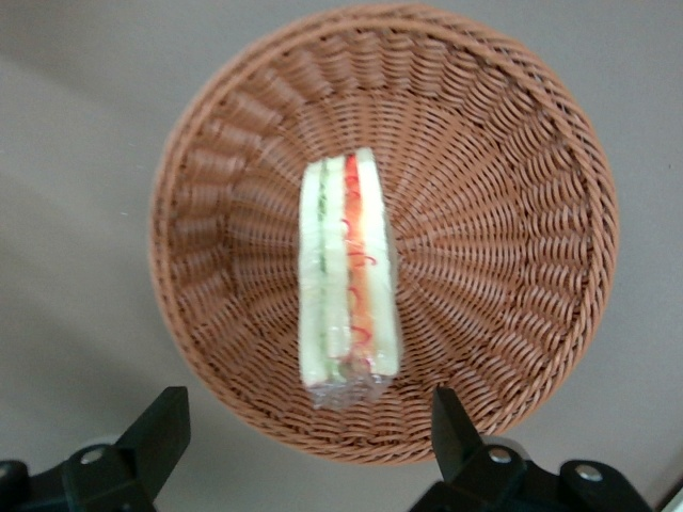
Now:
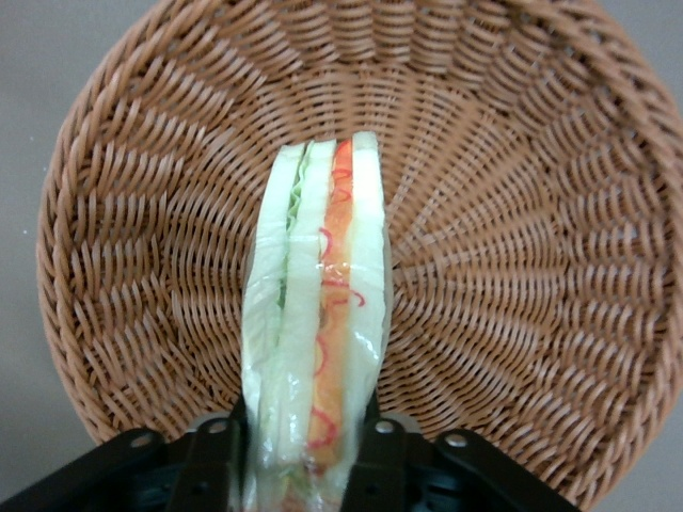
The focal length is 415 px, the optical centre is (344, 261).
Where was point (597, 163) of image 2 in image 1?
[543, 163]
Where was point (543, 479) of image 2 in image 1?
[505, 392]
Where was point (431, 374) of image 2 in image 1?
[426, 319]
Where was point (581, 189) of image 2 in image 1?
[535, 181]
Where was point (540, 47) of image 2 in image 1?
[500, 83]
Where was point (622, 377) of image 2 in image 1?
[561, 317]
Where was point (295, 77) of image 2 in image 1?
[326, 99]
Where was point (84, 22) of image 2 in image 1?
[171, 59]
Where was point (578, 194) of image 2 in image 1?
[533, 185]
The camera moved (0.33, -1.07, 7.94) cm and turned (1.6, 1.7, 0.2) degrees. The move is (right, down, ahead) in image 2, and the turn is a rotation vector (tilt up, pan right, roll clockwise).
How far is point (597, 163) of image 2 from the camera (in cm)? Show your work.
In image 1: (543, 163)
Lens distortion: small
With the camera's turn undone = (543, 163) rotated by (-1.6, -1.7, -0.2) degrees = (527, 176)
Parallax in x = 527 − 597 = -70 px
Pixels from centre = 527 − 344 = 183 px
Depth = (focal length × move right − pixels from centre × move ahead) ÷ parallax = (415 × 0.33 − 183 × 7.94) ÷ (-70) = (136.95 − 1453.02) ÷ (-70) = -1316.07 ÷ (-70) = 18.8 cm
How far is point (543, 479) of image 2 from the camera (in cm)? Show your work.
In image 1: (505, 392)
Lens distortion: small
With the camera's turn undone = (505, 392) rotated by (-1.6, -1.7, -0.2) degrees = (493, 403)
Parallax in y = 403 − 479 = -76 px
Pixels from centre = 403 − 261 = 142 px
Depth = (focal length × move down − pixels from centre × move ahead) ÷ parallax = (415 × (-1.07) − 142 × 7.94) ÷ (-76) = (-444.05 − 1127.48) ÷ (-76) = -1571.53 ÷ (-76) = 20.7 cm
